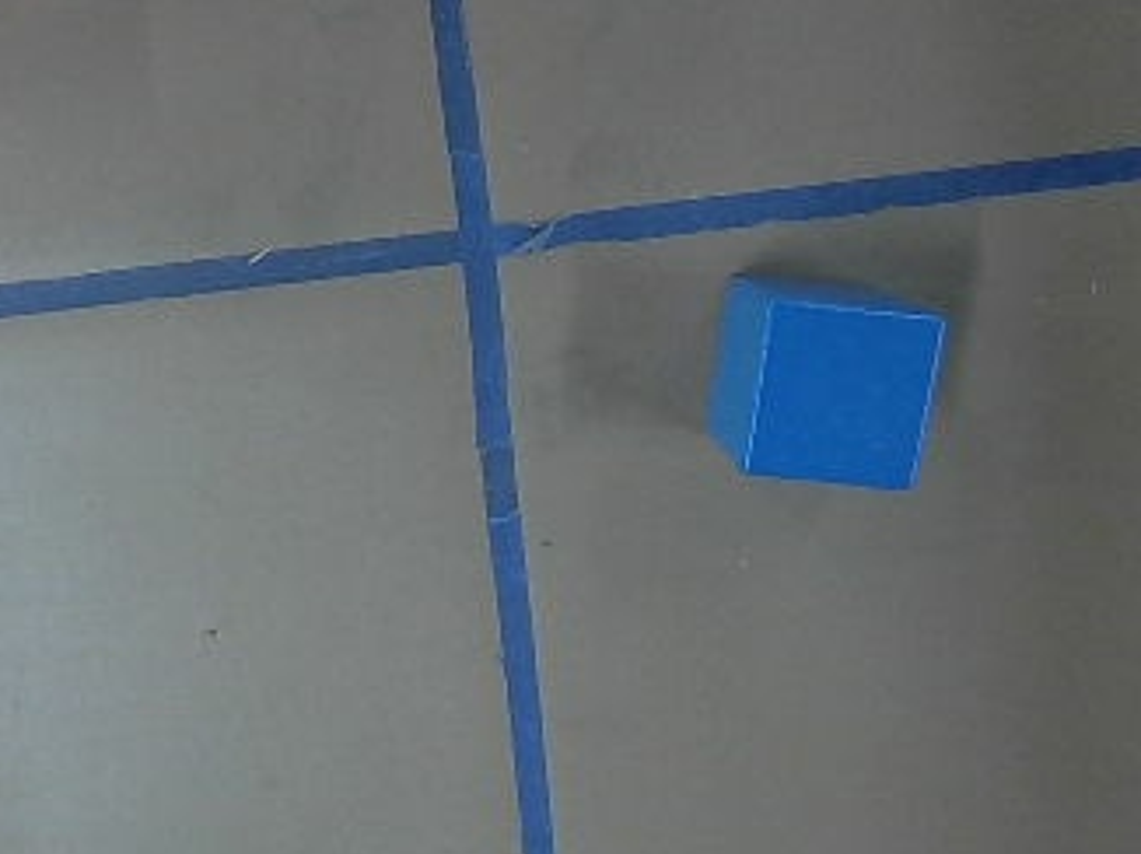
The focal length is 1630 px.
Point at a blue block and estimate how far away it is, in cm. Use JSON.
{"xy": [824, 383], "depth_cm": 44.4}
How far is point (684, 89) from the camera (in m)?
0.47
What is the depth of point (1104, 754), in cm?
52.5
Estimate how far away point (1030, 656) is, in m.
0.52
